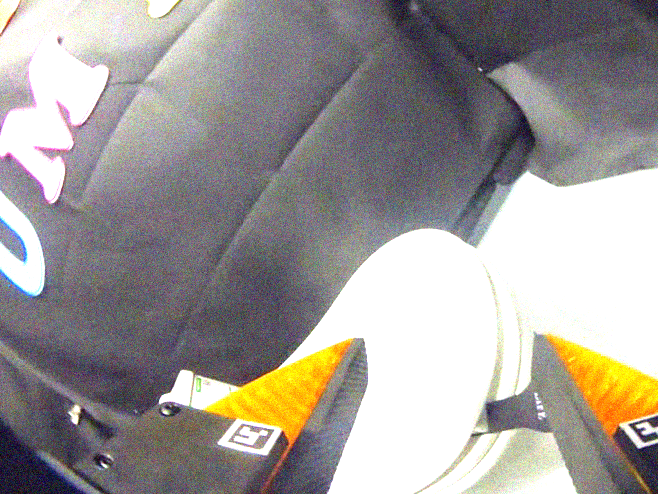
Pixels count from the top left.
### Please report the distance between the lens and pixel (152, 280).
77.0 cm

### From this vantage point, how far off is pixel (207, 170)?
68.2 cm

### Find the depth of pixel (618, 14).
33.2 cm

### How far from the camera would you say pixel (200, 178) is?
68.7 cm

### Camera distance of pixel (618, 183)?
54.9 cm

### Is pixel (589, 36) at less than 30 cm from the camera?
No

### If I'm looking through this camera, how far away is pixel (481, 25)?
57.0 cm

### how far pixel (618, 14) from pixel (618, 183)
39.1 cm

